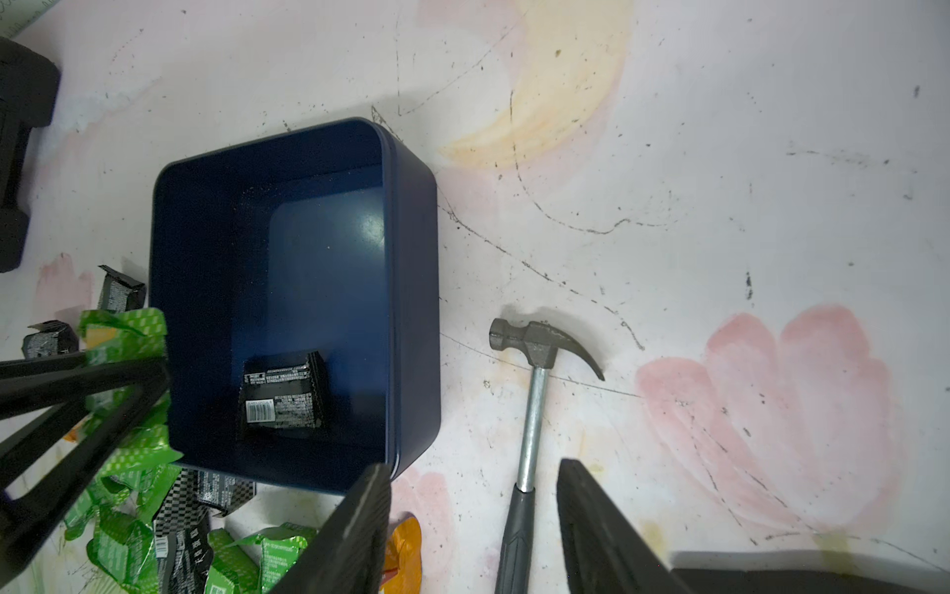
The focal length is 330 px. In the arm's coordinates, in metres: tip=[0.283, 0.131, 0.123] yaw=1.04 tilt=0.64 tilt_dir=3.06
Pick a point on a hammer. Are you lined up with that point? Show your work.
Hammer: at (536, 411)
Going straight down, the gripper lands at: (526, 406)
Error right in the picture ≈ 0.005 m
Error up in the picture ≈ -0.003 m
Picture right, in the arm's axes = (cos(yaw), sin(yaw)) = (cos(1.04), sin(1.04)) = (0.506, 0.862)
Picture up, in the arm's axes = (-sin(yaw), cos(yaw)) = (-0.862, 0.506)
Move = error right × picture right + error up × picture up = 0.005 × (0.506, 0.862) + (-0.003) × (-0.862, 0.506) = (0.005, 0.003) m
Target = tip + move = (0.283, 0.131) + (0.005, 0.003) = (0.288, 0.134) m
Distance to move = √(0.005² + 0.003²) = 0.006 m
Lined up (within 0.02 m)? 0.006 < 0.02, so yes
